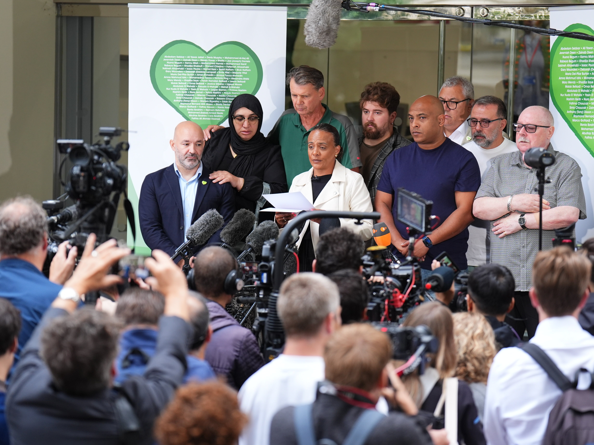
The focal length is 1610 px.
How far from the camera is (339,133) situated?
415 inches

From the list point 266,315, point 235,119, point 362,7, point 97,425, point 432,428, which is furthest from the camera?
point 235,119

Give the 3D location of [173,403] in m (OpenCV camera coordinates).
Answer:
(-0.27, 0.40, 3.52)

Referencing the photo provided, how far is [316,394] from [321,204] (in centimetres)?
597

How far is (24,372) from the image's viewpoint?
14.0 feet

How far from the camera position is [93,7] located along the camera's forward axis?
576 inches

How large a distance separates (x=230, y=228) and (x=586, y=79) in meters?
2.71

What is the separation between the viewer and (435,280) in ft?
22.3

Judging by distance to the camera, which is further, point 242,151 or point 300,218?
point 242,151

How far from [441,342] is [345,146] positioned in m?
5.69

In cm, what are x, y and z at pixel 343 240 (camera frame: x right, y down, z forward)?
(20, 8, 686)

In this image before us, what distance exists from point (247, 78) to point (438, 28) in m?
2.87

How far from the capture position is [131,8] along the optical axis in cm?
1153

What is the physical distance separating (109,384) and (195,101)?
7546 mm

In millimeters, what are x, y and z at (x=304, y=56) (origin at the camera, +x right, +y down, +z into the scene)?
(65, -1473, 14246)

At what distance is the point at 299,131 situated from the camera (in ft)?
36.2

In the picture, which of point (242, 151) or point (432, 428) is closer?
point (432, 428)

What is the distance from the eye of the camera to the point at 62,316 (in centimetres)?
413

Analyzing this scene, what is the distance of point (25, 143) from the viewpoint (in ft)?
47.4

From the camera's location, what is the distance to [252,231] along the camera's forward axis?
9221 mm

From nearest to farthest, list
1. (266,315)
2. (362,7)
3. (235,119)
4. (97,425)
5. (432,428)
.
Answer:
1. (97,425)
2. (432,428)
3. (266,315)
4. (362,7)
5. (235,119)

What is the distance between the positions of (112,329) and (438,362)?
1.44m

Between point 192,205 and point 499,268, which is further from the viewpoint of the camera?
point 192,205
